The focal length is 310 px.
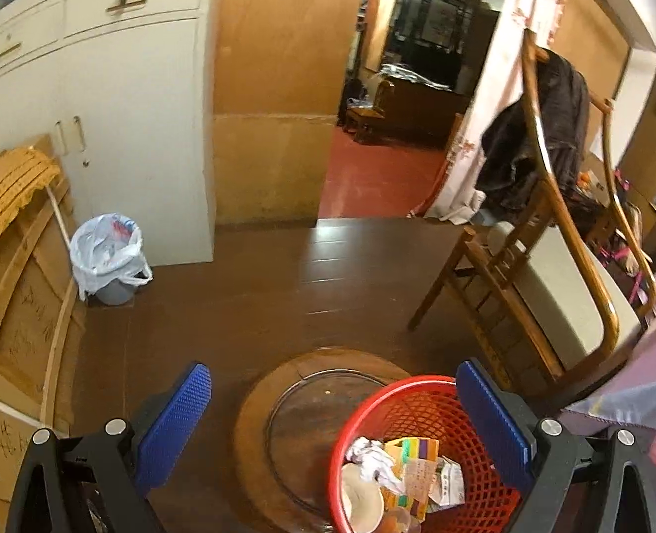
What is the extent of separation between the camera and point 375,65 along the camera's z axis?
2.81m

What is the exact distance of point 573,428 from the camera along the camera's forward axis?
0.637 feet

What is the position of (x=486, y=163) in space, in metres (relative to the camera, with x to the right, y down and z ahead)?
(0.417, -0.276, 0.702)

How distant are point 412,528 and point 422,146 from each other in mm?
3342

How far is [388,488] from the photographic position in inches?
9.95

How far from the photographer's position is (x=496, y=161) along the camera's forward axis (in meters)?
0.67

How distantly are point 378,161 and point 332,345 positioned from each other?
1929mm

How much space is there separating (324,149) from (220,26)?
2.357ft

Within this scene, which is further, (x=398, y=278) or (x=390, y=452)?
(x=398, y=278)

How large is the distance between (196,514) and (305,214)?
1350 millimetres

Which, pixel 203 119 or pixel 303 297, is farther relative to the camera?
pixel 303 297

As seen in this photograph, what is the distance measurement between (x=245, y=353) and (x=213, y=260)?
1.393ft

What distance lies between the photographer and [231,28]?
816 mm

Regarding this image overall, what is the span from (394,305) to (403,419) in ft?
2.69

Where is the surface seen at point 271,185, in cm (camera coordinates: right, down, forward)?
(-25.9, -37.4, 135.4)

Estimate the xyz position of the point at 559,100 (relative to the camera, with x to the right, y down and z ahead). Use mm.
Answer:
(532, -394, 477)

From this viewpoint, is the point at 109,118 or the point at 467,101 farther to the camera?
the point at 467,101

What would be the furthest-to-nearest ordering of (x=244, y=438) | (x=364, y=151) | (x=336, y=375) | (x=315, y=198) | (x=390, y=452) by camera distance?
(x=364, y=151)
(x=315, y=198)
(x=336, y=375)
(x=244, y=438)
(x=390, y=452)

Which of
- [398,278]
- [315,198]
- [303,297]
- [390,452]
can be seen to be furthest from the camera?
[315,198]

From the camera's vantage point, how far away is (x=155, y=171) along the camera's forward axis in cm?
77.8

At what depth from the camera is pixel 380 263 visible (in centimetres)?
129.6

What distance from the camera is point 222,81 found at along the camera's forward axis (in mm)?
962

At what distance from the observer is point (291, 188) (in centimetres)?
139.7
